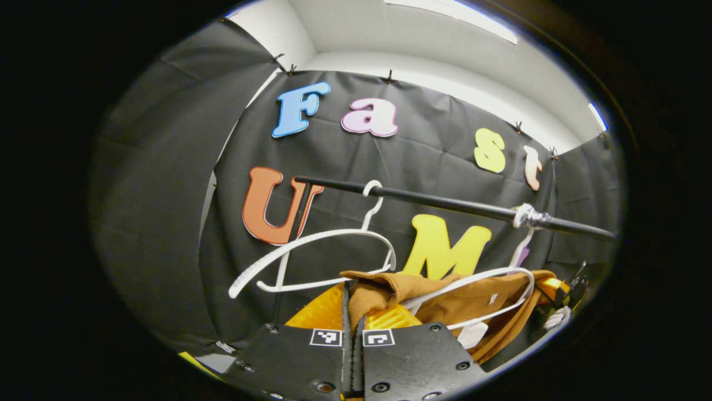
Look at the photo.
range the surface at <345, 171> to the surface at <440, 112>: 51cm.
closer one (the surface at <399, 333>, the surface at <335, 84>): The surface at <399, 333>.
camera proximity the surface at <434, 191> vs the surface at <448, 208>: The surface at <448, 208>.
